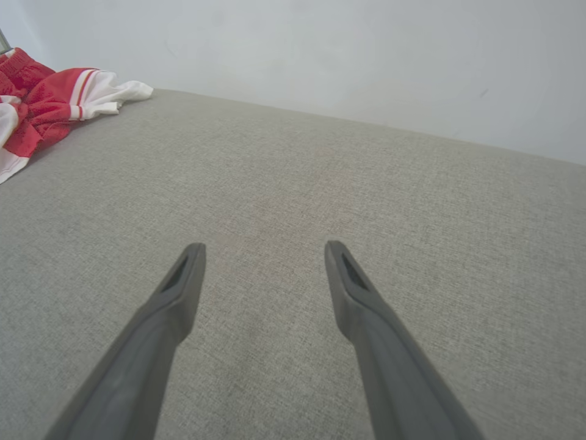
From the viewpoint of this photo, the spot at x=221, y=378 is 145 mm away.
From where the picture was taken, the spot at x=21, y=18 is about 820 mm away.
The estimated distance from the spot at x=279, y=298 to the spot at x=21, y=18 is 1195 mm.
How much farther the spot at x=243, y=105 is than the spot at x=279, y=298 from the camera: 230 mm.
Of the spot at x=265, y=288 and the spot at x=287, y=135, the camera is farther from the spot at x=287, y=135.
The spot at x=265, y=288 and the spot at x=312, y=29 sit about 463 mm from each other.
The spot at x=312, y=29 lies at roughly 489 mm from the camera.
